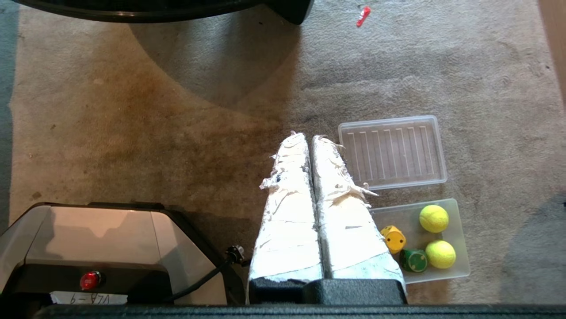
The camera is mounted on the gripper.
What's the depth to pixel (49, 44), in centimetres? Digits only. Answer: 79.6
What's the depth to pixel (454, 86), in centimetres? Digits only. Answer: 77.7
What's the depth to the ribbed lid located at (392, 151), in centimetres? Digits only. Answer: 74.5
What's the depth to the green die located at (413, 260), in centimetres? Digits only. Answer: 65.9
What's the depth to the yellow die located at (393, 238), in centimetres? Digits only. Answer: 66.5
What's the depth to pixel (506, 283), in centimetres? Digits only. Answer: 70.5
